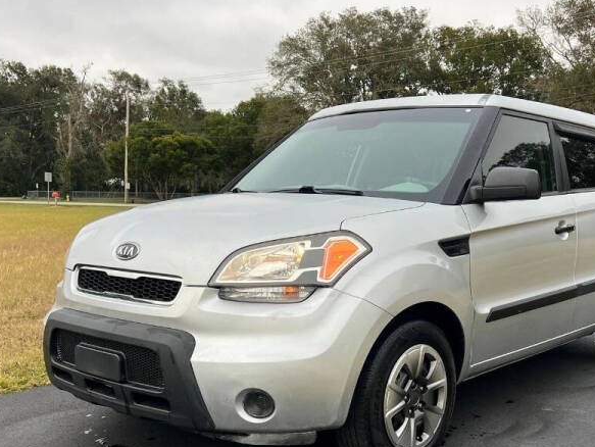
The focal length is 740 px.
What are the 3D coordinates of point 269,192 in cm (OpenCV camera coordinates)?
(-15, -17, 424)

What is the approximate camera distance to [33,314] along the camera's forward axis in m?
7.84

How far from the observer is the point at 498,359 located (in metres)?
3.97

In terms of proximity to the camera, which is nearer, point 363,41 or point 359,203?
point 359,203

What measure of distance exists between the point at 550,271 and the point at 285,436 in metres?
2.07

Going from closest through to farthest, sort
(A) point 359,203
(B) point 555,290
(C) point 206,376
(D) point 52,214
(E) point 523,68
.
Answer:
(C) point 206,376 < (A) point 359,203 < (B) point 555,290 < (D) point 52,214 < (E) point 523,68

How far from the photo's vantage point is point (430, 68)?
58830 mm

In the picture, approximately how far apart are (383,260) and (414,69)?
2242 inches

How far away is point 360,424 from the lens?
315 cm

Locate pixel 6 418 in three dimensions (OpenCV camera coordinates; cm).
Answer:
(-169, 115, 441)

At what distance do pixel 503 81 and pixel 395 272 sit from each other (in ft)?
188

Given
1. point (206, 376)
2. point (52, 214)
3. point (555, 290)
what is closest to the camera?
point (206, 376)

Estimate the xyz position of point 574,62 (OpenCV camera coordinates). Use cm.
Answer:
(1698, -988, 4492)

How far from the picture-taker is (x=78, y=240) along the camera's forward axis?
153 inches

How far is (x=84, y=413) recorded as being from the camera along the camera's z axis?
176 inches

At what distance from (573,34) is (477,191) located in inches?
1800

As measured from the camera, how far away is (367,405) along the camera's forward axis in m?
3.14

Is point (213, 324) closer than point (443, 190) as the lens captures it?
Yes

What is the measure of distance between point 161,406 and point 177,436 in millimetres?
992

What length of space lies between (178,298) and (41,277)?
8398 millimetres

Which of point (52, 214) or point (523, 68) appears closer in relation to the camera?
point (52, 214)

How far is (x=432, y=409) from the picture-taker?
11.4ft

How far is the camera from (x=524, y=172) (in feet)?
12.2
